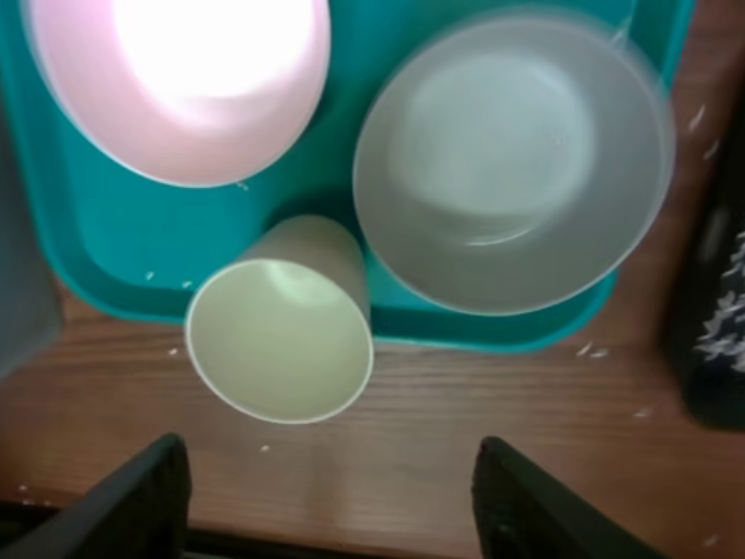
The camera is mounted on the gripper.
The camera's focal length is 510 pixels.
Horizontally, the teal tray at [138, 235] is offset from the gripper to the left.
With the gripper as reference, the white cup sits to the left.
